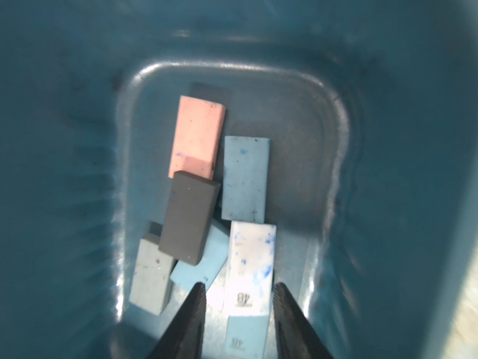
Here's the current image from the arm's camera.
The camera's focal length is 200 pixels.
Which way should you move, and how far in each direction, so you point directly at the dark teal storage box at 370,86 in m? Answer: 0.05 m to the right, 0.08 m up
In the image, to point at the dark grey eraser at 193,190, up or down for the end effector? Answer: up
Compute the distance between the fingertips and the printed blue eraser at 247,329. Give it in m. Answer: ~0.04 m
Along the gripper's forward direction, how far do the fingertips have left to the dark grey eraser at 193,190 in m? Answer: ~0.03 m
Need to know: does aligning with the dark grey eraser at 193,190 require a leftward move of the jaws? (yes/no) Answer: yes
